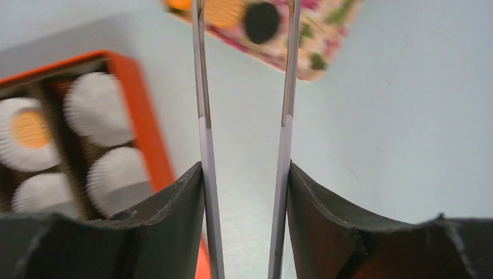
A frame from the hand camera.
I'm aiming for the floral tray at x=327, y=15: left or right from here? -> right
How far past the fingertips, in the pointing direction, is the floral tray? Use cm. -> 21.7
